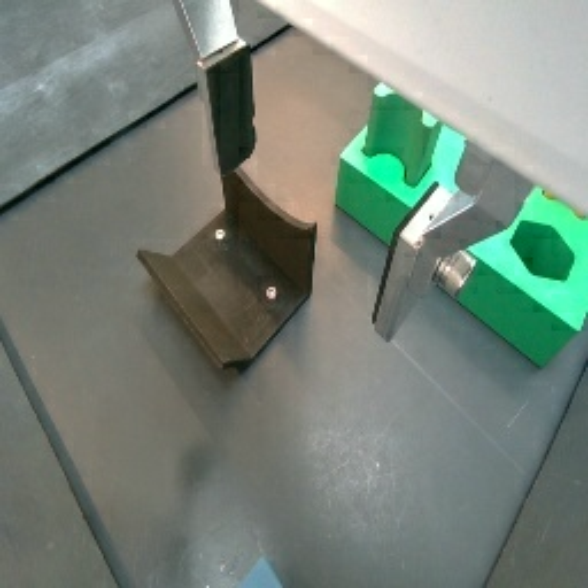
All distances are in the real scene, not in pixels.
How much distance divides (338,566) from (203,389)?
0.145 m

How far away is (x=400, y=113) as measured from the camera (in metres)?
0.328

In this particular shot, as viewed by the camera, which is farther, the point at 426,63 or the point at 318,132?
the point at 318,132

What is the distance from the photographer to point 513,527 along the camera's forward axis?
25.8 cm

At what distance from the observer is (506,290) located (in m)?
0.298

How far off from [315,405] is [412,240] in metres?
0.205

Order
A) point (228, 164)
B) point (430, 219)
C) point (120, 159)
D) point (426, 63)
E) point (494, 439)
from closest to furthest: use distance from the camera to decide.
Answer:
1. point (426, 63)
2. point (430, 219)
3. point (228, 164)
4. point (494, 439)
5. point (120, 159)

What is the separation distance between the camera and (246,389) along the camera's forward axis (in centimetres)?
30.3

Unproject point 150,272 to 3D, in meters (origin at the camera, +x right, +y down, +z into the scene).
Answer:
(-0.119, -0.014, 0.310)

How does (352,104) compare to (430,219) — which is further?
(352,104)

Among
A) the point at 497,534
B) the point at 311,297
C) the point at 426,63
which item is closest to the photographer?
the point at 426,63

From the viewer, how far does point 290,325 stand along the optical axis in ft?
1.083

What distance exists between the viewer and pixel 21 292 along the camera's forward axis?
0.343 metres

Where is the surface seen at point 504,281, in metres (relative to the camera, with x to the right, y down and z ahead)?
(0.180, -0.008, 0.296)

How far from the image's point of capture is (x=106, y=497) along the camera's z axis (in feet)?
0.872

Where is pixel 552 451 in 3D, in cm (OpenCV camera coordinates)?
(20.4, 9.1, 27.3)

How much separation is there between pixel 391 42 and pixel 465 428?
0.277 meters

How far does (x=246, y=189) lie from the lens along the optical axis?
32.7 centimetres

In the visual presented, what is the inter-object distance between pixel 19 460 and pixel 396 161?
365 millimetres

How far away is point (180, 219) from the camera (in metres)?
0.385

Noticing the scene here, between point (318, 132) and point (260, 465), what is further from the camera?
point (318, 132)

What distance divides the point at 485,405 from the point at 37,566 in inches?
13.09

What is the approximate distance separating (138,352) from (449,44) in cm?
30.8
